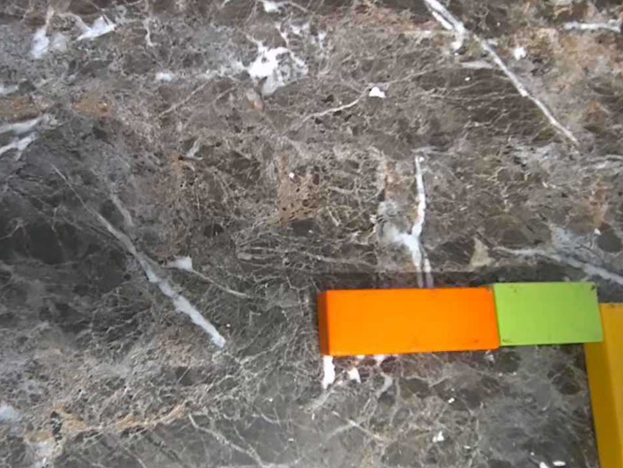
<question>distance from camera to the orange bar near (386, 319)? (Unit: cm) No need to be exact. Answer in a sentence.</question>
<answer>The depth of the orange bar near (386, 319) is 21 cm.</answer>
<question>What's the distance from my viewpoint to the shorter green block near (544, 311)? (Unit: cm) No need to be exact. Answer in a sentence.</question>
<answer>The distance from the camera to the shorter green block near (544, 311) is 23 cm.</answer>
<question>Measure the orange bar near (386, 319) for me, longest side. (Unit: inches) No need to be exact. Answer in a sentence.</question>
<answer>Judging from the image, the orange bar near (386, 319) is about 4 in long.</answer>
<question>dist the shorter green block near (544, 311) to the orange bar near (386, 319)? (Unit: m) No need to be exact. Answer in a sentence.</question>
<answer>The direct distance between the shorter green block near (544, 311) and the orange bar near (386, 319) works out to 0.09 m.</answer>
